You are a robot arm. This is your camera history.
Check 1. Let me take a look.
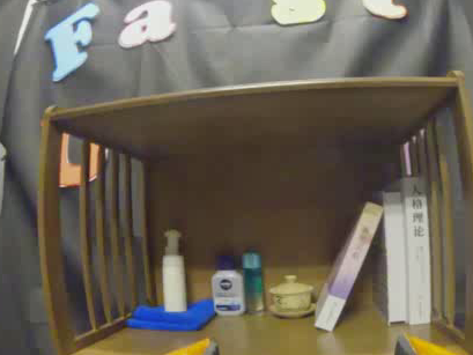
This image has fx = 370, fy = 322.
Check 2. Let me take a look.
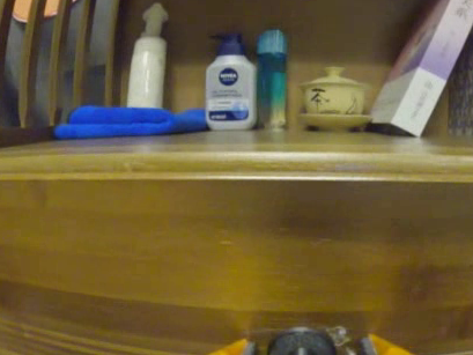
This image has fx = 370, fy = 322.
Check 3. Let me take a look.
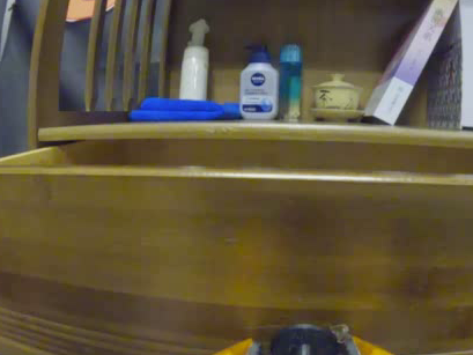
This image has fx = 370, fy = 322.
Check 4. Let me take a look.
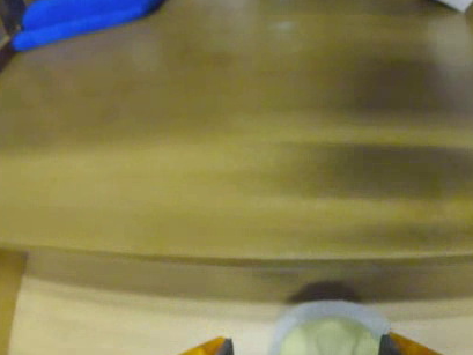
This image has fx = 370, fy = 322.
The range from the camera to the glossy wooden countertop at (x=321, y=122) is 0.15 metres.
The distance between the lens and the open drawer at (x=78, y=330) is 0.23 metres.
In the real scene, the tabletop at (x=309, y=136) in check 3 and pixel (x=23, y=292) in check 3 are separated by 0.24 metres, point to point.
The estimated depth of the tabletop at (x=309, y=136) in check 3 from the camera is 0.29 metres.
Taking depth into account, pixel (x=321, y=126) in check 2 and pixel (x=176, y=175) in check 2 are 0.29 metres apart.
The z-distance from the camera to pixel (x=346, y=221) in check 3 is 0.13 metres.
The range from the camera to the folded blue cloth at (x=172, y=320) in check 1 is 0.60 metres.
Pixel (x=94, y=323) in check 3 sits 0.16 metres from the camera.
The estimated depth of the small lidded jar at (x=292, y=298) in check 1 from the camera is 0.63 metres.
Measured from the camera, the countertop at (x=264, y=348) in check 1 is 0.48 metres away.
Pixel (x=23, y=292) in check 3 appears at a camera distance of 0.17 metres.
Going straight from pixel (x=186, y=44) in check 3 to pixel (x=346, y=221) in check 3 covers 0.60 metres.
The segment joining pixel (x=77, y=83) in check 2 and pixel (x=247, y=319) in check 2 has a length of 0.38 metres.
